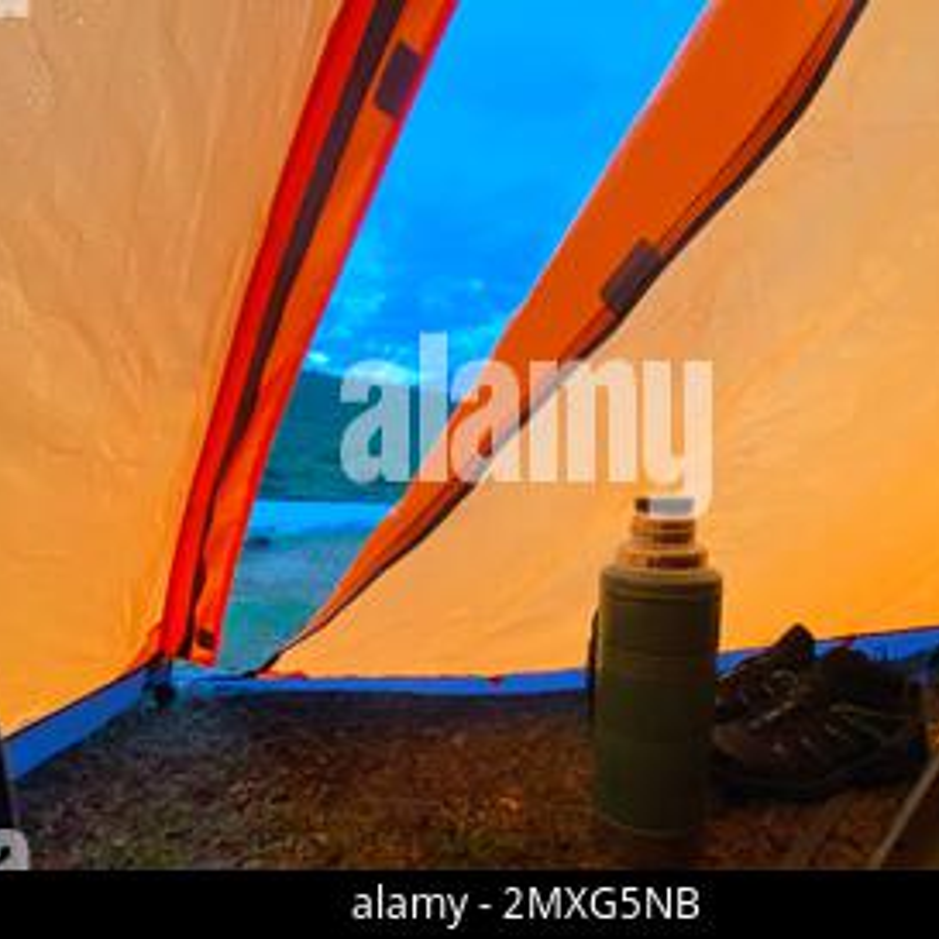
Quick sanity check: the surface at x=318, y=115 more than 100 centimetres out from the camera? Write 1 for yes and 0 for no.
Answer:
0
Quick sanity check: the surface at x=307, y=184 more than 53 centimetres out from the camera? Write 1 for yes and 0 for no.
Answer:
1
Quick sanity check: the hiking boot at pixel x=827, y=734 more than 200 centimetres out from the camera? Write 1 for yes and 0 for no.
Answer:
0
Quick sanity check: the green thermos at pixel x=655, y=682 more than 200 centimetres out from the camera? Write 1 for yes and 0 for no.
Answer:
0
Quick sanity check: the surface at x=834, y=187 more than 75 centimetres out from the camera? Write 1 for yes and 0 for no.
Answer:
1
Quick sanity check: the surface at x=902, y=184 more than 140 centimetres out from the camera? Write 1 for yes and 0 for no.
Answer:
0
